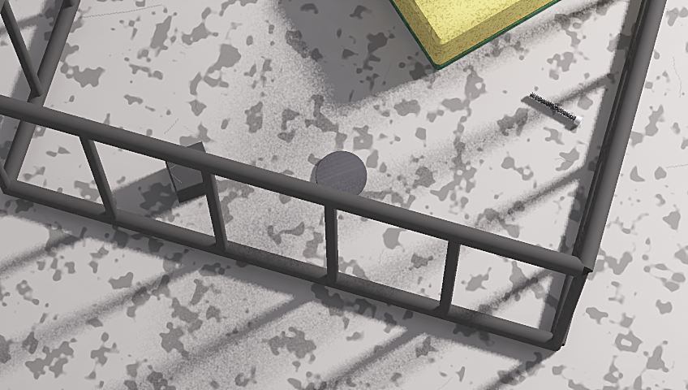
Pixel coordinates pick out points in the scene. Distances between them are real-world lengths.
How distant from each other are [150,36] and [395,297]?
0.174m

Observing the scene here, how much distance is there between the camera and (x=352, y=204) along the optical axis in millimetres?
895

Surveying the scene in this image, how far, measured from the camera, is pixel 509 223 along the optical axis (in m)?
1.032

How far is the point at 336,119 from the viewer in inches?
41.22

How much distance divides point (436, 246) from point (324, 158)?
0.066m

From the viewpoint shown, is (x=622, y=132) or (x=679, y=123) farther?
(x=679, y=123)

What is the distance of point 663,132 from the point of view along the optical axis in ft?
3.427

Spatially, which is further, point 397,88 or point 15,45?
point 397,88

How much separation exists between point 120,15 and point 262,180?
0.197m

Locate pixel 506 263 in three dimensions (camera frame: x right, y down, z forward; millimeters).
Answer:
(74, 31, 1026)

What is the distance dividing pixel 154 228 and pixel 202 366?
0.218ft

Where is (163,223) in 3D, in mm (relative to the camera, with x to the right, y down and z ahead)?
(-82, 13, 1024)

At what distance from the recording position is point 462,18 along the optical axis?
3.357ft

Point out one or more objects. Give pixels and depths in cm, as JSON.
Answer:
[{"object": "bolt", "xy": [557, 109], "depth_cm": 104.4}]

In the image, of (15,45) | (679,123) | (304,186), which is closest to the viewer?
(304,186)

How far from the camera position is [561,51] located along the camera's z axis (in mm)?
1057

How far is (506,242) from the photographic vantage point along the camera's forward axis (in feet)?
2.920

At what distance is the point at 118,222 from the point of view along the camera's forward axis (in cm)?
102.4
